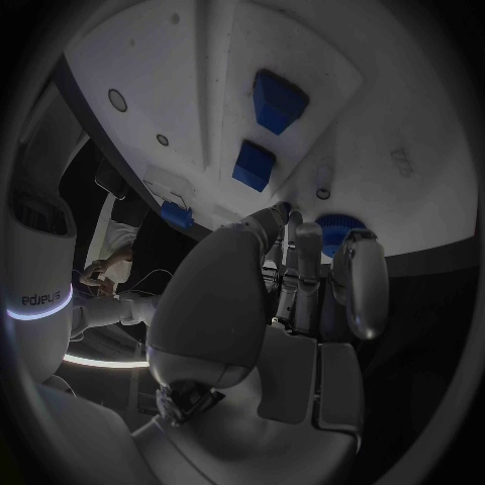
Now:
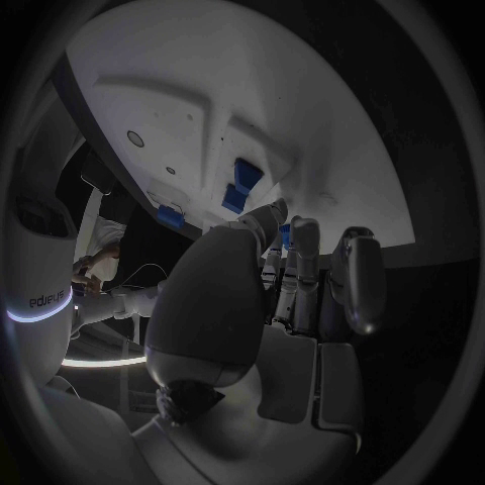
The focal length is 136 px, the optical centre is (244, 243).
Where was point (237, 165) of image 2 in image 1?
[260, 82]
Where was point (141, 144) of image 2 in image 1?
[125, 107]
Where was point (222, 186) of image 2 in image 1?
[234, 149]
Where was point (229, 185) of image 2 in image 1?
[245, 142]
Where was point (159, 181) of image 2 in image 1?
[157, 167]
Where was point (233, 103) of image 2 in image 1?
out of view
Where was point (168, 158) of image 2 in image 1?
[156, 117]
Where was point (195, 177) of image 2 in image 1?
[194, 141]
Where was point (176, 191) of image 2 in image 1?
[177, 178]
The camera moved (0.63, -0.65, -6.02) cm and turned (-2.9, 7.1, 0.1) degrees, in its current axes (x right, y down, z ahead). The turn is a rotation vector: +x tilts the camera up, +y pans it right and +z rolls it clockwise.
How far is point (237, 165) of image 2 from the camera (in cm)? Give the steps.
Same point in image 1: (260, 82)
Lens distortion: too large to triangulate
Depth by eye ≈ 9.8 cm
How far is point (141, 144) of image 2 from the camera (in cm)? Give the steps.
Same point in image 1: (125, 107)
Lens distortion: too large to triangulate
Depth by eye ≈ 10.7 cm
